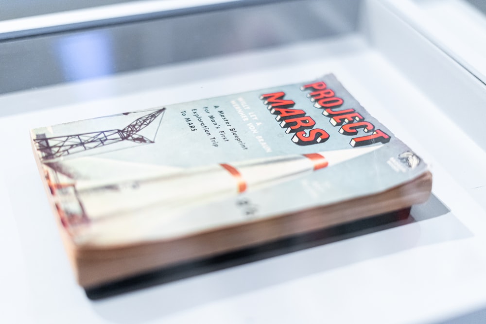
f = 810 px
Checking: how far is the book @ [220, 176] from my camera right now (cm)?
36.1 centimeters
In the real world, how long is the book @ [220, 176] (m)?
0.162 meters
